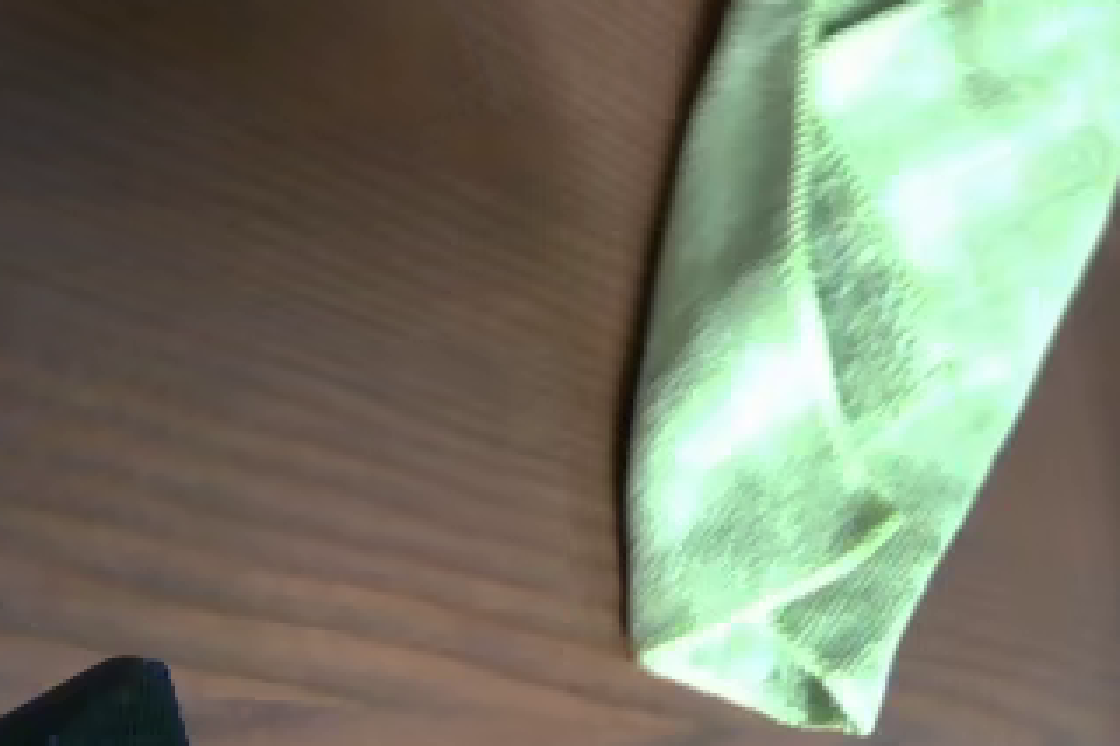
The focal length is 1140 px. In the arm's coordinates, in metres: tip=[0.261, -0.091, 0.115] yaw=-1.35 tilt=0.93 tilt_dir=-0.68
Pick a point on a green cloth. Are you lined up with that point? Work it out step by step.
Green cloth: pixel (943, 50)
Where the gripper would land, going straight down: (104, 543)
Offset right in the image ≈ 0.191 m
Offset up in the image ≈ 0.115 m
Image right, in the arm's axes = (cos(yaw), sin(yaw)) = (cos(-1.35), sin(-1.35)) = (0.219, -0.976)
Image up, in the arm's axes = (-sin(yaw), cos(yaw)) = (0.976, 0.219)
Move = offset right × image right + offset up × image up = 0.191 × (0.219, -0.976) + 0.115 × (0.976, 0.219) = (0.154, -0.161) m
Target = tip + move = (0.261, -0.091) + (0.154, -0.161) = (0.415, -0.252) m
Length of the move = √(0.154² + (-0.161)²) = 0.223 m
Lined up (within 0.02 m)? 0.223 ≥ 0.02, so no
